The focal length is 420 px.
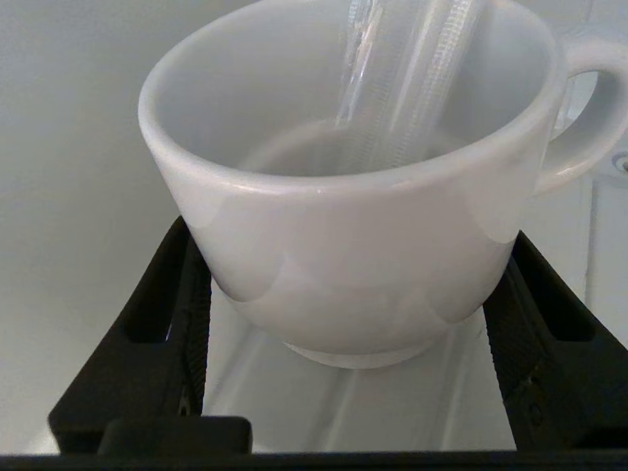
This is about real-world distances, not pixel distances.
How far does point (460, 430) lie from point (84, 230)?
0.520ft

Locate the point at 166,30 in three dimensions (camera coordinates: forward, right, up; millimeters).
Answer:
(189, -66, 91)

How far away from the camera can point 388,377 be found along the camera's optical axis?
0.131m

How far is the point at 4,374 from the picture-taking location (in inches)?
6.21

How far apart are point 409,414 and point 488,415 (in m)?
0.022

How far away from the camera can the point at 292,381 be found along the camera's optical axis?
0.441ft

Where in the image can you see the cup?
(345, 216)

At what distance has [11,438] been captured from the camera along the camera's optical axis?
161mm

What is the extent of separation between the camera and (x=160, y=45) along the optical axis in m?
0.186

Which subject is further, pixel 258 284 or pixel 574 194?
pixel 574 194

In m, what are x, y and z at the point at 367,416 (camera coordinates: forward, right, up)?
(0.125, 0.015, -0.053)

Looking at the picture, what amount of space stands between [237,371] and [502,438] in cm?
8.1

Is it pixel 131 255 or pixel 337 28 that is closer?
pixel 337 28

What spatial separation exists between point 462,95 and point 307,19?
0.150 ft

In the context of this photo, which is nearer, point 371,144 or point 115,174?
point 371,144

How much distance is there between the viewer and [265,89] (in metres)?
0.121

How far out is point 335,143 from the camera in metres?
0.132

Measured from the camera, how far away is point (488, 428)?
11.9cm
